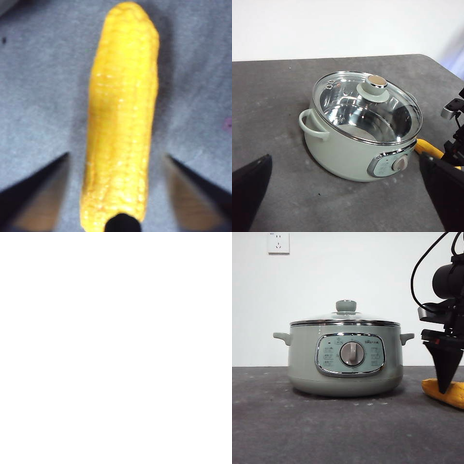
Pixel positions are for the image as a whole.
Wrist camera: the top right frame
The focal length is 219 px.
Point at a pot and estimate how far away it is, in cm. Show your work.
Position in the image: (348, 155)
Endpoints: (310, 106), (414, 148)
Span in the image = sqrt((414 - 310)^2 + (148 - 106)^2) = 112 px
Physical span: about 22.1 cm
Depth = focal length * physical span / span in the image = 219 * 22.1 / 112 = 43.2 cm
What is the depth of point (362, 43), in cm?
93.5
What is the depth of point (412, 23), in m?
1.003
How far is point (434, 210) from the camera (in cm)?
46.7
